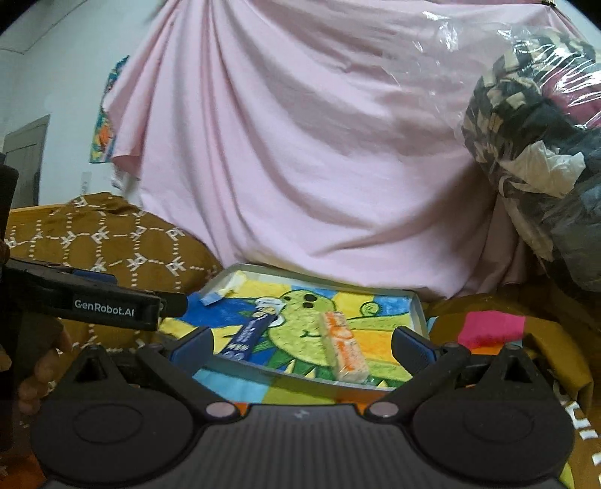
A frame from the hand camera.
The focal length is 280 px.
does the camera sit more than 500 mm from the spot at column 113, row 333 No.
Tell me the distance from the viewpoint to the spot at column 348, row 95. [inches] The camera is separated from the spot at column 348, row 95 by 18.2 in.
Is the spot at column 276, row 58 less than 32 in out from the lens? Yes.
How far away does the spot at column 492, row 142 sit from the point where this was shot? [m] The spot at column 492, row 142 is at a depth of 0.268 m.
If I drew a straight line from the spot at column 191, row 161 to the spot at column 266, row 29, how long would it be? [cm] The distance separating the spot at column 191, row 161 and the spot at column 266, row 29 is roughly 35.1 cm.
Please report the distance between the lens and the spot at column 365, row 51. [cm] The distance from the camera to the spot at column 365, row 51 is 43.9 cm.
